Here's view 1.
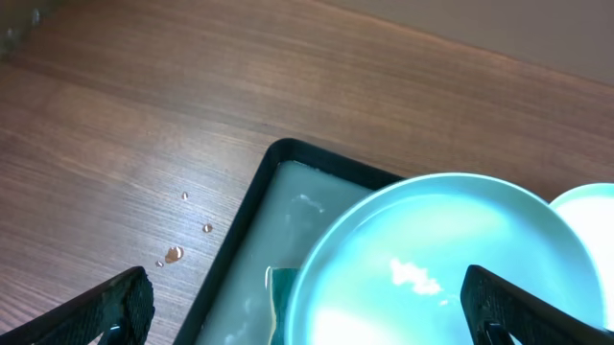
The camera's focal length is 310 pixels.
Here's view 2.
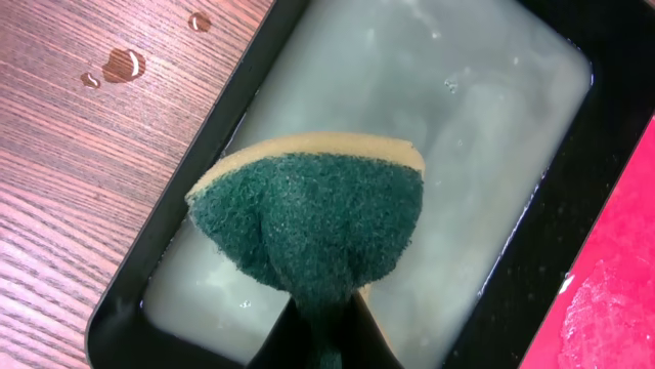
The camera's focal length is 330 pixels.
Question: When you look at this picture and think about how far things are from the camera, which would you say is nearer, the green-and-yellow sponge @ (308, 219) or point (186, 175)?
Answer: Checking the green-and-yellow sponge @ (308, 219) against point (186, 175), the one with less depth is the green-and-yellow sponge @ (308, 219).

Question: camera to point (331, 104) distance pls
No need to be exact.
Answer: From the viewpoint of this photo, point (331, 104) is 0.18 meters away.

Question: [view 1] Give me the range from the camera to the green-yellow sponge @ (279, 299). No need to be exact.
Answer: The range from the camera to the green-yellow sponge @ (279, 299) is 0.30 meters.

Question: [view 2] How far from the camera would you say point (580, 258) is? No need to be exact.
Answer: Seen from the camera, point (580, 258) lies at a depth of 0.22 meters.

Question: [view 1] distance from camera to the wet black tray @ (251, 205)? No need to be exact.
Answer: From the lens, the wet black tray @ (251, 205) is about 0.33 meters away.

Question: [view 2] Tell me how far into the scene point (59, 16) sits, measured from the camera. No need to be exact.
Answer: The camera sees point (59, 16) at a depth of 0.15 meters.

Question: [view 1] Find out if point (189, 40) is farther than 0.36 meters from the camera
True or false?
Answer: true

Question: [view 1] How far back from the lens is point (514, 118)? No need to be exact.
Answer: The camera sees point (514, 118) at a depth of 0.42 meters.

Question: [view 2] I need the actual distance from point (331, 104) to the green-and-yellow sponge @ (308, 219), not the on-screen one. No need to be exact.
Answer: Straight-line distance, point (331, 104) to the green-and-yellow sponge @ (308, 219): 0.11 meters.

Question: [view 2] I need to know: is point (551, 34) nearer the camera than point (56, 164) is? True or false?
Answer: false

